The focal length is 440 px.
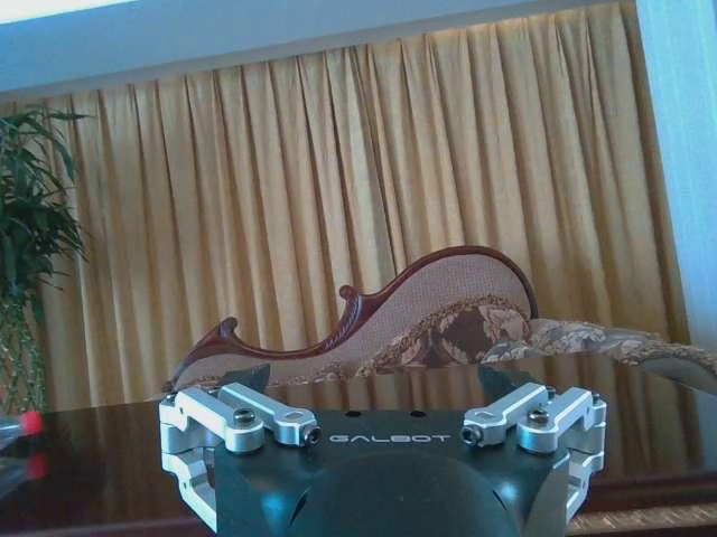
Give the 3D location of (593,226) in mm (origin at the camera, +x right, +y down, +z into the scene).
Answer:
(1284, -240, 2351)

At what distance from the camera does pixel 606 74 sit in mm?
2435

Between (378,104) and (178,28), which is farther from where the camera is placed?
(378,104)

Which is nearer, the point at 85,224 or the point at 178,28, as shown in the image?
the point at 178,28

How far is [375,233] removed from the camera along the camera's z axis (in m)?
2.418

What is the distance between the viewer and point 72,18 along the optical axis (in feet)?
5.952

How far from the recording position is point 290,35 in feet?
7.227

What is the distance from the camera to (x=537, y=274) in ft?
7.918

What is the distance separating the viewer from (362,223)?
2428 millimetres

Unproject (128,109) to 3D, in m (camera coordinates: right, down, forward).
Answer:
(-1.343, -0.961, 2.574)

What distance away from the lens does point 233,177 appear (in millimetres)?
2534

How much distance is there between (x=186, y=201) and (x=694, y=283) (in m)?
2.582

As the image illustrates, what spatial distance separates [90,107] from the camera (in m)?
2.579

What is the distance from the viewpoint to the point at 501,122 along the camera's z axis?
8.028 ft

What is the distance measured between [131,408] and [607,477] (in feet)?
2.364

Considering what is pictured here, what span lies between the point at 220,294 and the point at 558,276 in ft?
6.251

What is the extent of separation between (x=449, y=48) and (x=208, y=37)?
51.81 inches

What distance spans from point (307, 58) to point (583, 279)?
1988 mm

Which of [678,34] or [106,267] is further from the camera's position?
[106,267]

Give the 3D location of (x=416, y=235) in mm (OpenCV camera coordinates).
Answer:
(347, -202, 2490)

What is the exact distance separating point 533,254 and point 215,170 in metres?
1.867
